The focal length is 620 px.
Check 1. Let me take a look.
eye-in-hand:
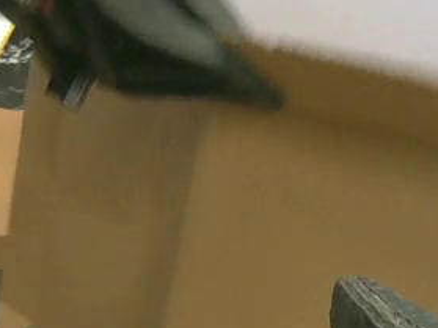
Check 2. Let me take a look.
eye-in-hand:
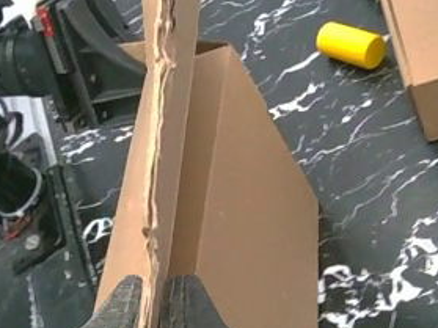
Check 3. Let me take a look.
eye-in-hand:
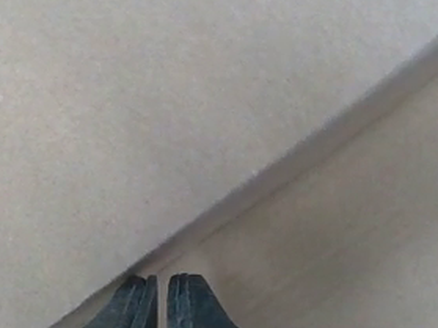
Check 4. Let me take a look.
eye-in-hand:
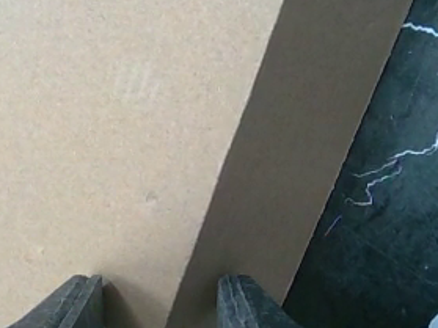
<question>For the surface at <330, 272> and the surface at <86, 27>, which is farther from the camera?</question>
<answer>surface at <330, 272></answer>
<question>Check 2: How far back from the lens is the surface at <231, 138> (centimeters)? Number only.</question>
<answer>36.7</answer>
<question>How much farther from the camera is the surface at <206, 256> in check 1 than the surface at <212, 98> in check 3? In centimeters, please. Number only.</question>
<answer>21.2</answer>
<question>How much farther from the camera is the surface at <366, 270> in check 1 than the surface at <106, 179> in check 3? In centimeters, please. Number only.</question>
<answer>16.4</answer>
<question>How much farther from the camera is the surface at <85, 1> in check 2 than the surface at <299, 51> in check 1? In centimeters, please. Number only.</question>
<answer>18.7</answer>
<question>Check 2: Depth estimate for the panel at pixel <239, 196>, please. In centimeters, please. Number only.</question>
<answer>36.3</answer>
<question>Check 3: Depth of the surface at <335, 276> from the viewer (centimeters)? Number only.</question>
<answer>16.9</answer>
